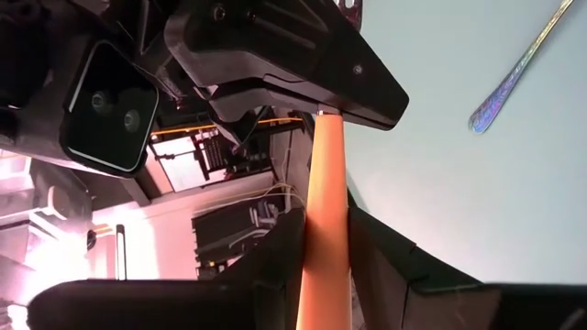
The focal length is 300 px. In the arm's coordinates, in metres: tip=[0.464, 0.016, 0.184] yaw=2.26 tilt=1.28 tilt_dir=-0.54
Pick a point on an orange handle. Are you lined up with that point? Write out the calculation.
Orange handle: pixel (325, 261)
Going straight down, the gripper lands: right of the picture
Gap right in the picture ≈ 0.019 m, ignoring height (the point only appears left of the landing spot because of the viewpoint)
Gap up in the picture ≈ 0.005 m
Picture right, in the arm's axes = (cos(yaw), sin(yaw)) = (cos(2.26), sin(2.26)) = (-0.636, 0.772)
Picture up, in the arm's axes = (-sin(yaw), cos(yaw)) = (-0.772, -0.636)
Move = gap right · picture right + gap up · picture up = 0.019 · (-0.636, 0.772) + 0.005 · (-0.772, -0.636) = (-0.016, 0.011) m
New position = tip + move = (0.464, 0.016) + (-0.016, 0.011) = (0.448, 0.027) m
Distance to move = √((-0.016)² + 0.011²) = 0.019 m
Lined up (within 0.02 m)? 0.019 < 0.02, so yes
